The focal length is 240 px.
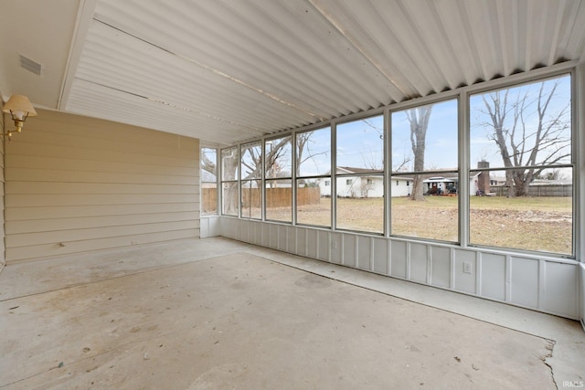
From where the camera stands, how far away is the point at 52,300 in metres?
3.26

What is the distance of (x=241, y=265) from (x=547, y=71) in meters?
5.43

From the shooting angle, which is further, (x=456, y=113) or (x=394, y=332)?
(x=456, y=113)

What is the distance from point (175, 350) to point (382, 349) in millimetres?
1951

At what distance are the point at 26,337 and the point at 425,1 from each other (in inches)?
193

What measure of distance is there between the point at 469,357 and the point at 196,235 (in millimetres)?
7027

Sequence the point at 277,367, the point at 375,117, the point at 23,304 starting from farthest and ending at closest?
the point at 375,117 → the point at 23,304 → the point at 277,367

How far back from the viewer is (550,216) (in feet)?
9.93

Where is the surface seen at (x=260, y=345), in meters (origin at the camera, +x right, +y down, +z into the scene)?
(-0.30, 1.46, 2.34)

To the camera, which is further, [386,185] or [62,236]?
[62,236]

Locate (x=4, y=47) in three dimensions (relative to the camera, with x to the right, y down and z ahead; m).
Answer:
(-3.19, -1.64, 2.68)

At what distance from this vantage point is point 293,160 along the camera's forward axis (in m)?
5.86

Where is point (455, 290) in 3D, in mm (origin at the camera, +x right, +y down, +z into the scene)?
(2380, 1400, 3533)

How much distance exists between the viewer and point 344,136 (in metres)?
5.00

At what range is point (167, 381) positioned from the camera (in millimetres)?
1901

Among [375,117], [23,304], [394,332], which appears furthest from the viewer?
[375,117]

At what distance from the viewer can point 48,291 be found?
3559 mm

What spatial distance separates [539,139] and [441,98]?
1344mm

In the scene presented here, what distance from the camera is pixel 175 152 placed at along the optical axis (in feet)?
22.7

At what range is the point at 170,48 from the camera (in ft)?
8.87

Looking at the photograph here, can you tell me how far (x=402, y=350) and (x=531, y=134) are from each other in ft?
10.3

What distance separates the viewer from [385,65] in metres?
3.04
